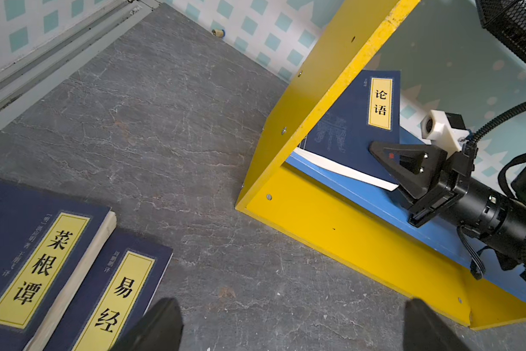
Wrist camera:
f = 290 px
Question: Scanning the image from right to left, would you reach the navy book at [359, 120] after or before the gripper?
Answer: before

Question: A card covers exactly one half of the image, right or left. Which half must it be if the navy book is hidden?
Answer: right

